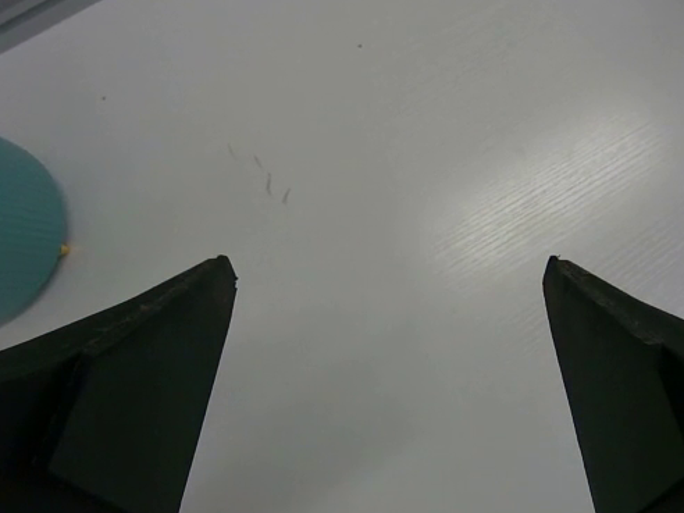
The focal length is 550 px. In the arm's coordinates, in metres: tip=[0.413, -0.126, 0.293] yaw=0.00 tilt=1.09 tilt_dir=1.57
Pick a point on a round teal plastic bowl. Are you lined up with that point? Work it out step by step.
Round teal plastic bowl: at (21, 255)
Spot straight below the gripper: (404, 305)
Gap right in the picture ≈ -0.254 m
Gap up in the picture ≈ 0.033 m
Picture right, in the arm's axes = (cos(yaw), sin(yaw)) = (cos(0.00), sin(0.00)) = (1.000, 0.000)
Picture up, in the arm's axes = (-sin(yaw), cos(yaw)) = (0.000, 1.000)
Move = gap right × picture right + gap up × picture up = -0.254 × (1.000, 0.000) + 0.033 × (0.000, 1.000) = (-0.254, 0.033) m
Goal = tip + move = (0.413, -0.126) + (-0.254, 0.033) = (0.159, -0.093) m
Distance to move = √((-0.254)² + 0.033²) = 0.256 m
Lined up (within 0.02 m)? 0.256 ≥ 0.02, so no
